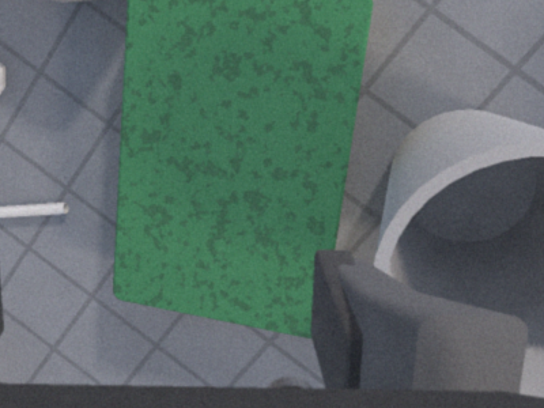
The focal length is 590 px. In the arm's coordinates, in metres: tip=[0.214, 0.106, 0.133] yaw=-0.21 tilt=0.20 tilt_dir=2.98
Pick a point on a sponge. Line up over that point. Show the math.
Sponge: at (234, 143)
Spot straight below the gripper: (233, 159)
Offset right in the image ≈ 0.001 m
Offset up in the image ≈ 0.005 m
Image right, in the arm's axes = (cos(yaw), sin(yaw)) = (cos(-0.21), sin(-0.21)) = (0.978, -0.208)
Image up, in the arm's axes = (-sin(yaw), cos(yaw)) = (0.208, 0.978)
Move = offset right × image right + offset up × image up = 0.001 × (0.978, -0.208) + 0.005 × (0.208, 0.978) = (0.002, 0.005) m
New position = tip + move = (0.214, 0.106) + (0.002, 0.005) = (0.216, 0.111) m
Length of the move = √(0.002² + 0.005²) = 0.005 m
Lined up already (within 0.02 m)? 0.005 < 0.02, so yes
